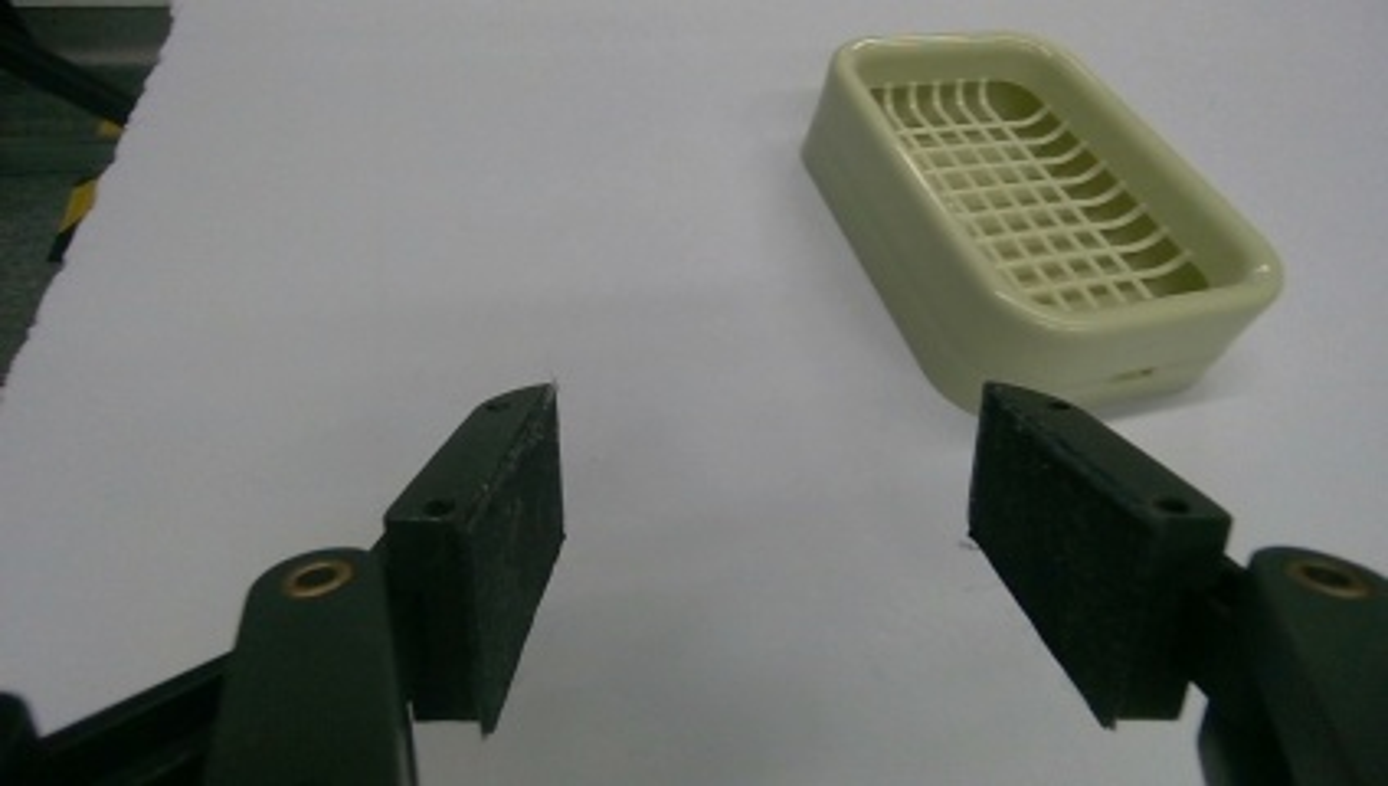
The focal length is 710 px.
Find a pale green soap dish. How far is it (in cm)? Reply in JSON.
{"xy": [1072, 270], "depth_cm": 18.8}
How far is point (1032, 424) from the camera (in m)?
0.09
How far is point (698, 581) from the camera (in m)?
0.14
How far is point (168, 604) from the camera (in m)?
0.13
